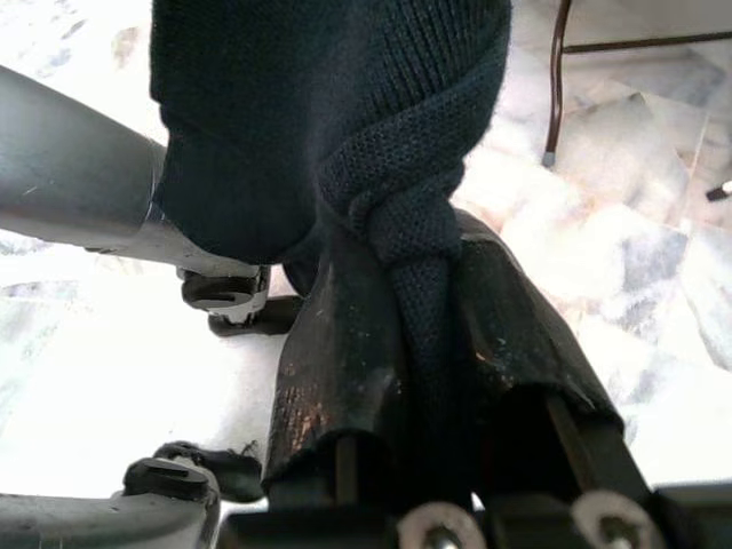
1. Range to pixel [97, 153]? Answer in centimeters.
26.3 centimeters
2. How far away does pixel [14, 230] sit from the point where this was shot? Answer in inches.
10.2 inches
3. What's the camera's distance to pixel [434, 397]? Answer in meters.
0.061 meters
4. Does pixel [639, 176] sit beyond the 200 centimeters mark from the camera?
no
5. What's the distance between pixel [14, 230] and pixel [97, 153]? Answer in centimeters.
6.3 centimeters
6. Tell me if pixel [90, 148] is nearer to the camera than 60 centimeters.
yes
